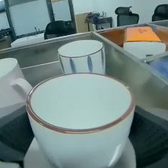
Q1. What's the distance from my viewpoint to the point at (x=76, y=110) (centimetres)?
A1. 6.9 cm.

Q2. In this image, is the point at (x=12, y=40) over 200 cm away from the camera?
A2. Yes.

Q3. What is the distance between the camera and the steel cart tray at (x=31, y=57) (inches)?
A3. 12.1 in.

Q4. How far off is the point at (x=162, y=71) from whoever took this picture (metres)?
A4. 0.166 m.

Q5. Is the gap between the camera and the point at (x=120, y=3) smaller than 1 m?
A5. No.

